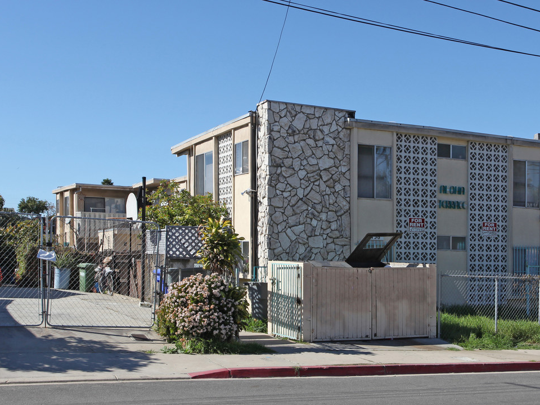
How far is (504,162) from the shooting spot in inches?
794

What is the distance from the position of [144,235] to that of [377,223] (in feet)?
23.7

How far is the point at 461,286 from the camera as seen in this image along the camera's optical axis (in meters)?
19.3

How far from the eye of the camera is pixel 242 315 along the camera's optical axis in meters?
12.0

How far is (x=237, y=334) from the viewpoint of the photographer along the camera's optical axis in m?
11.9

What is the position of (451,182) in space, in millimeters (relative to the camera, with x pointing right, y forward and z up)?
(5956, 19402, 656)

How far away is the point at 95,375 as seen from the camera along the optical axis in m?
9.14

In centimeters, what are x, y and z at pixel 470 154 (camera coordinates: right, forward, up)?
(668, 1967, 159)

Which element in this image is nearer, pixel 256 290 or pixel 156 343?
pixel 156 343

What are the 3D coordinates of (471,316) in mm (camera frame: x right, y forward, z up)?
(5746, 16814, -3247)

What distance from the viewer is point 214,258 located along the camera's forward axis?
13585mm

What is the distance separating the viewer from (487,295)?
19.6m

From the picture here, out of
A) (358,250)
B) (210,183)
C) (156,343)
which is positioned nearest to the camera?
(156,343)

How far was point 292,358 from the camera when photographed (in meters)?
11.1

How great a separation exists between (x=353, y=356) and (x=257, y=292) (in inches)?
172

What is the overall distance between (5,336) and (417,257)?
1215 centimetres

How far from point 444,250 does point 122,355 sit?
470 inches

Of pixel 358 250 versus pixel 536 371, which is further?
pixel 358 250

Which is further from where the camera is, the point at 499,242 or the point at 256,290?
the point at 499,242

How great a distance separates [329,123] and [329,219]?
2865mm

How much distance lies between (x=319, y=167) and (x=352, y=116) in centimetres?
202

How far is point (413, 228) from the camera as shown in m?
18.8

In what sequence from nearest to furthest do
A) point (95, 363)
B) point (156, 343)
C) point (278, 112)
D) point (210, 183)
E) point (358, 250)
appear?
point (95, 363) → point (156, 343) → point (358, 250) → point (278, 112) → point (210, 183)
